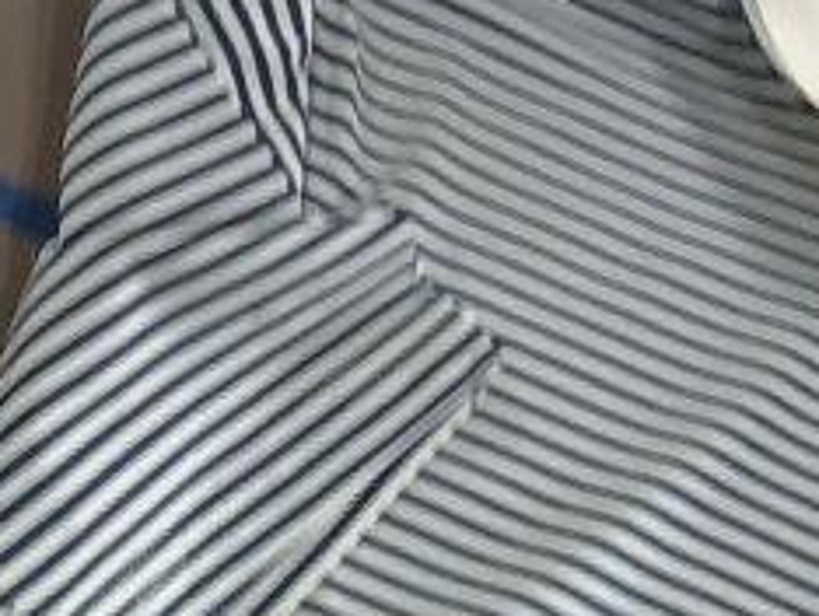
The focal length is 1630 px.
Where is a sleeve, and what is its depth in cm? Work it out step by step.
Position in the image: (232, 369)
Opposite edges: (6, 353), (400, 487)
Size in pixels = sqrt((400 - 6)**2 + (487 - 353)**2) = 416 px
Physical size ~ 9.0 cm
Distance from the camera = focal length * physical size / size in pixels = 1630 * 9.0 / 416 = 35.3 cm
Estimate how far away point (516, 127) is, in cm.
39.0
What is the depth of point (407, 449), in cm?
35.7
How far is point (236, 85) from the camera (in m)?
0.371
